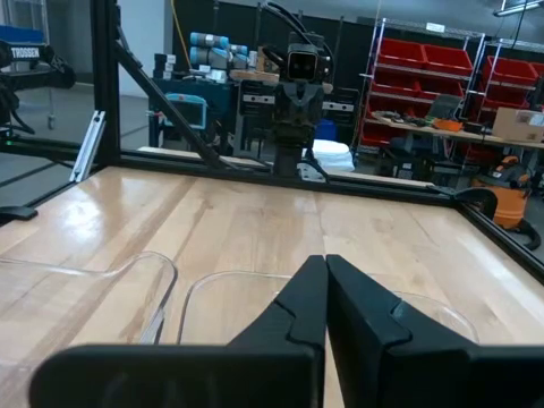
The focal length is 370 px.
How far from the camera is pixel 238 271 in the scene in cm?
43.8

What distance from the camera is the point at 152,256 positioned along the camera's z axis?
1.473ft

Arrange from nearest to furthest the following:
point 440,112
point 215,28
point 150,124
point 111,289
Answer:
point 111,289, point 150,124, point 440,112, point 215,28

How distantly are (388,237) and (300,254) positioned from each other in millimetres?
166

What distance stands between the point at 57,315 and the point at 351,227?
42.1 centimetres

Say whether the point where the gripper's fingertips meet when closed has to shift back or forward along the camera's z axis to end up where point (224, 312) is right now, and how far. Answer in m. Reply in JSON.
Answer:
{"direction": "forward", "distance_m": 0.258}

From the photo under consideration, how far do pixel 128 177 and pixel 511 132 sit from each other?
10.031 ft

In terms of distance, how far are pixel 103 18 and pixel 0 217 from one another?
378 millimetres

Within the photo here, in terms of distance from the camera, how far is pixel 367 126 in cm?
364.8

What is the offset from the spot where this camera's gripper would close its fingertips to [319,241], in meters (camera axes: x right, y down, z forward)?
(0.054, 0.037, 0.428)

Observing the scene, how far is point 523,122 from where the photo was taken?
2761 millimetres

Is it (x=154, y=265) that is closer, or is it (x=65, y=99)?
(x=154, y=265)

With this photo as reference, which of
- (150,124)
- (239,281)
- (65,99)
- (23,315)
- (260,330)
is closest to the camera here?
(260,330)

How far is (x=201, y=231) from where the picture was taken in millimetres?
526

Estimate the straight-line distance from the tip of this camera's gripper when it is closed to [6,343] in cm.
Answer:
31.3

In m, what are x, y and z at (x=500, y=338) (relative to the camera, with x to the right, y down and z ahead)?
(0.239, 0.140, 0.370)

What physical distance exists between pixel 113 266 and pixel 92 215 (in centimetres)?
14.9

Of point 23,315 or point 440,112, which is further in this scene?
point 440,112

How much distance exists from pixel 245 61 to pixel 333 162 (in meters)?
1.144

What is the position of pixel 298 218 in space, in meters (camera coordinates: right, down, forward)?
(0.045, 0.024, 0.610)

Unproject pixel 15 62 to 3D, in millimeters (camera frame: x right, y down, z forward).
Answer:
(-505, -278, 742)

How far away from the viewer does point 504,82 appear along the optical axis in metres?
3.557

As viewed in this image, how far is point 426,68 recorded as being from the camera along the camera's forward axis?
3500mm

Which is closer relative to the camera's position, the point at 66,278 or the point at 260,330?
the point at 260,330

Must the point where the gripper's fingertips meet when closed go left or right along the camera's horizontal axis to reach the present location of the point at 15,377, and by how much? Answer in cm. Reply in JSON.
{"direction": "left", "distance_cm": 20.1}

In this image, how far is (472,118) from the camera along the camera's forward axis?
3733mm

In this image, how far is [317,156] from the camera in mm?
2387
